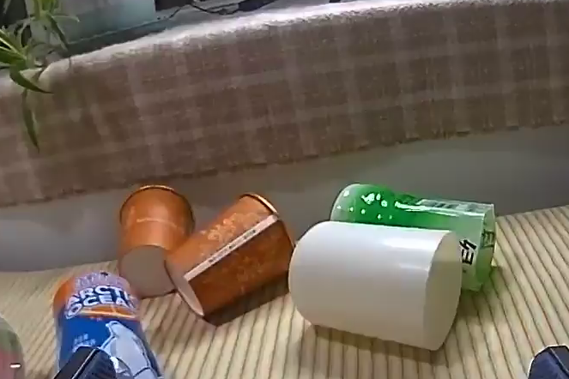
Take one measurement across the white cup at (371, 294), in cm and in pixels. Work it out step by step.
Actual size ~ 6.8 cm
Endpoints: (363, 334), (386, 226)
Size in pixels = sqrt((386 - 363)**2 + (334 - 226)**2) = 110 px
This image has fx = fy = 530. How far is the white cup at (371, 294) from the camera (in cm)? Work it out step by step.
Depth = focal length * actual size / size in pixels = 530 * 6.8 / 110 = 32.8 cm
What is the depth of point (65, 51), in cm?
52.7
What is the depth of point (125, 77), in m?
0.462
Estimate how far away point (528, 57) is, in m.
0.451
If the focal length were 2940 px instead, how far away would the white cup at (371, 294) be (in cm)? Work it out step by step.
Depth = focal length * actual size / size in pixels = 2940 * 6.8 / 110 = 181.7 cm
